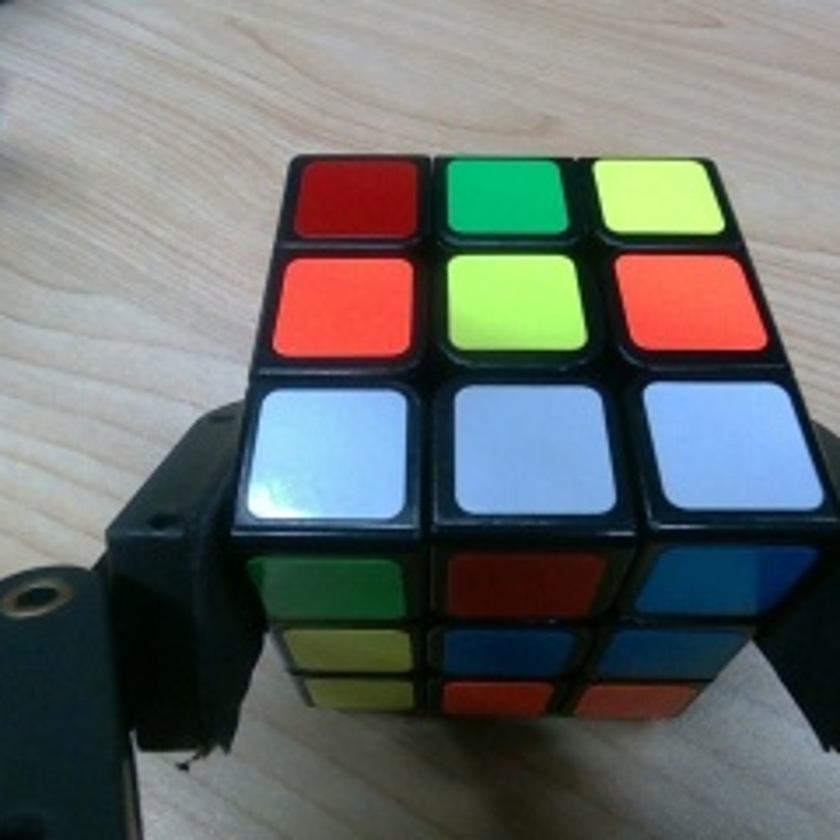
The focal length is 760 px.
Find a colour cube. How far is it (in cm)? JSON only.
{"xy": [533, 509], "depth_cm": 6.9}
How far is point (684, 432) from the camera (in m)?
0.074
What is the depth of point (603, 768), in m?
0.111
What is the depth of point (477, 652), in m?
0.083
